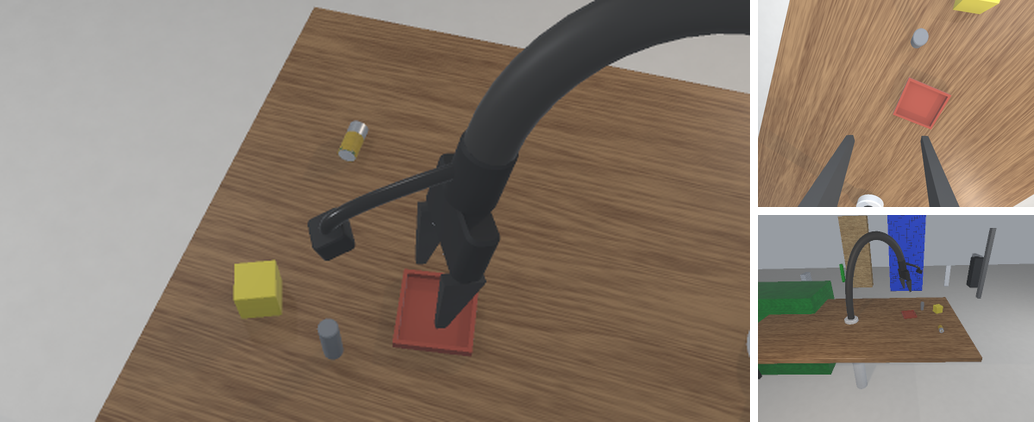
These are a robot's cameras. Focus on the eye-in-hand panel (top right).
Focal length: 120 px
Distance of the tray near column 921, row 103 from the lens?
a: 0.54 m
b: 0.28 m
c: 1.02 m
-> b: 0.28 m
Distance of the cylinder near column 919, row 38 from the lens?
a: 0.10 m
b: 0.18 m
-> b: 0.18 m
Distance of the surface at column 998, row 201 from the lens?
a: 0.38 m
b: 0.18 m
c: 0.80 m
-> a: 0.38 m
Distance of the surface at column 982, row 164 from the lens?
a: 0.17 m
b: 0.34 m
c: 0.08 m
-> b: 0.34 m
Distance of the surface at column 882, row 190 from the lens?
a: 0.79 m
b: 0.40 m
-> b: 0.40 m
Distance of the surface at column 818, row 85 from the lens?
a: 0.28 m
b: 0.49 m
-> a: 0.28 m
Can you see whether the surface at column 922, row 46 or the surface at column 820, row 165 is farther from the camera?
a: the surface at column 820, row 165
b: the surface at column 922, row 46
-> a: the surface at column 820, row 165
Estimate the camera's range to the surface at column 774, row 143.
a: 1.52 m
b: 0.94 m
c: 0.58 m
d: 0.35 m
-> d: 0.35 m
